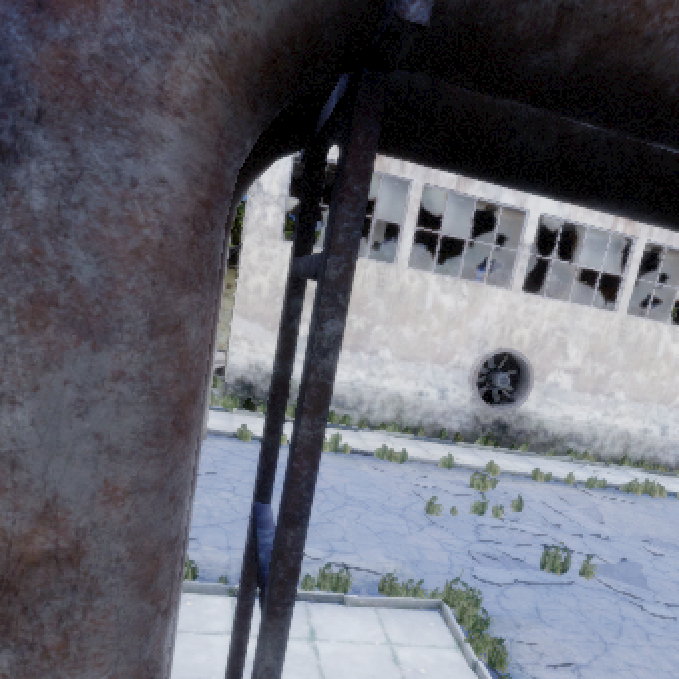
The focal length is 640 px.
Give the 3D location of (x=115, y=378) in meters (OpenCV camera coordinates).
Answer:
(-0.47, 0.10, 1.41)

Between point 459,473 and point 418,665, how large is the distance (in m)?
10.6

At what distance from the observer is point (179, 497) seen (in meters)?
1.61

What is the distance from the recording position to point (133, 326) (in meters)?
1.41

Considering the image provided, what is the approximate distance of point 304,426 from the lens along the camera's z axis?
5.53 feet

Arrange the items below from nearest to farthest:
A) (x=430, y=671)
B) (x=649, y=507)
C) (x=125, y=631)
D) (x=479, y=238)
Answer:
(x=125, y=631) < (x=430, y=671) < (x=649, y=507) < (x=479, y=238)

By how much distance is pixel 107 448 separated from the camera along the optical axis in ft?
4.64

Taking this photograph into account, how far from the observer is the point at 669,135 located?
1791 millimetres

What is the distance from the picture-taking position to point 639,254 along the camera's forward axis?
74.1ft

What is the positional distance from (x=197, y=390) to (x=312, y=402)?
0.95 feet

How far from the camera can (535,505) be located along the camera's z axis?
51.1 ft

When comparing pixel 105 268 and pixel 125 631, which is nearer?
pixel 105 268

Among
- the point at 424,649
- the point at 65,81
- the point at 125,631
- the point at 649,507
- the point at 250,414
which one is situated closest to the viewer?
the point at 65,81

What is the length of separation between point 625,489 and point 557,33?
792 inches

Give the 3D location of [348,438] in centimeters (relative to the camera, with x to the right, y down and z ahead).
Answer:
(31, 316, 1954)

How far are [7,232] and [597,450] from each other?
80.4 ft

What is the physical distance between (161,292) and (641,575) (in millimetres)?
12751

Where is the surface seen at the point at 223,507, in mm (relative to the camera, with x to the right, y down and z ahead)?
(-2144, 3193, 11788)

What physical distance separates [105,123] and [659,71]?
124 cm

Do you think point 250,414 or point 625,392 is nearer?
point 250,414

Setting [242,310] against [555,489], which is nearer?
[555,489]

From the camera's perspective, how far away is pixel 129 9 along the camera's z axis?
4.38 ft

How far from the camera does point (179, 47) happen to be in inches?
54.0
